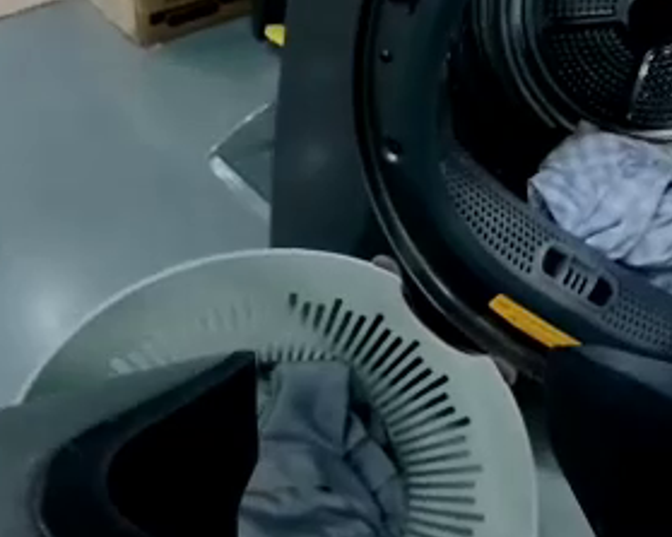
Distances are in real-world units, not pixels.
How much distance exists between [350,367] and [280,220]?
0.183 m

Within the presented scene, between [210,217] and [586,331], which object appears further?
[210,217]

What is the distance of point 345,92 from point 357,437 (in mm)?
365

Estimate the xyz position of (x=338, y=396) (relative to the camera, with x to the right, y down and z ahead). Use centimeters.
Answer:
(0.1, 14.2, 41.4)

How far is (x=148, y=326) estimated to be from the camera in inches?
11.25

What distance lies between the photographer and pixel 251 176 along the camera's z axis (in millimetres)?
668

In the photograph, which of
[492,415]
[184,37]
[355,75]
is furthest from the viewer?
[184,37]

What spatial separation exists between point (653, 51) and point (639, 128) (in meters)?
0.139

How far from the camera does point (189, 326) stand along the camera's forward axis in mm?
325

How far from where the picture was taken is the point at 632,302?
0.863 feet

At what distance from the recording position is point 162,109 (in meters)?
0.706

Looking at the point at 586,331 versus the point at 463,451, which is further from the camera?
the point at 463,451

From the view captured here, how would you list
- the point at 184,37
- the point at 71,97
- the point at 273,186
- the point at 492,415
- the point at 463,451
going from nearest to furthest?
the point at 492,415 → the point at 463,451 → the point at 273,186 → the point at 71,97 → the point at 184,37

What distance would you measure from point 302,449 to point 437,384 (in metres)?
0.159

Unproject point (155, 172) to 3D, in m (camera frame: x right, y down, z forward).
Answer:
(-0.336, -0.163, 0.635)

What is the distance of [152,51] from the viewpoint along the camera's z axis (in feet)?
2.593

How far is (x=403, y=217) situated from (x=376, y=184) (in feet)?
0.125

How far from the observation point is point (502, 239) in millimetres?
281

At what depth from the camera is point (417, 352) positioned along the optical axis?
33.4 centimetres

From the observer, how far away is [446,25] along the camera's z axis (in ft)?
0.545

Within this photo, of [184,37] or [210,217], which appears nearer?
[210,217]

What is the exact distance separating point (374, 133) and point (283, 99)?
0.286 feet

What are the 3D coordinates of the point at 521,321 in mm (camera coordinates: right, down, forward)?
(162, 53, 305)
